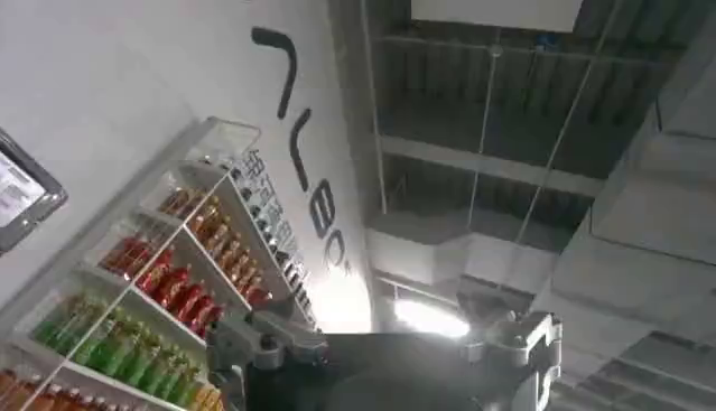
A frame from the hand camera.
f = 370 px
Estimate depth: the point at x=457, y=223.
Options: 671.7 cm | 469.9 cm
469.9 cm
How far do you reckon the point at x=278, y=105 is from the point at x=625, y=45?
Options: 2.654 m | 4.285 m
2.654 m
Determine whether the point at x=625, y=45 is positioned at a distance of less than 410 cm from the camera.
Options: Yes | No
Yes
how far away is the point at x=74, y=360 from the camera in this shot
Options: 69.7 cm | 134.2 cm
134.2 cm
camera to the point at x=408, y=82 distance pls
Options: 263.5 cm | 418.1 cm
418.1 cm
